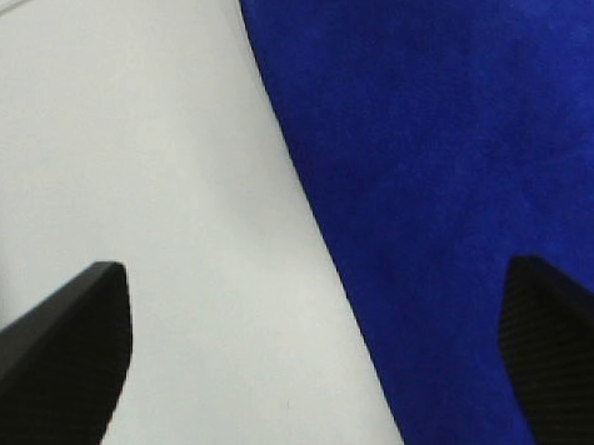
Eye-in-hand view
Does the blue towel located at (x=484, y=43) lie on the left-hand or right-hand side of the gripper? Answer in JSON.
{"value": "right"}
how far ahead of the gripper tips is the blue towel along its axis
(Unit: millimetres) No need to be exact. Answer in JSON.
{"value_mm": 160}
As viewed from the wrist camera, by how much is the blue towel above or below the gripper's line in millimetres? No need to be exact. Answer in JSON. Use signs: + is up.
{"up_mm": 18}
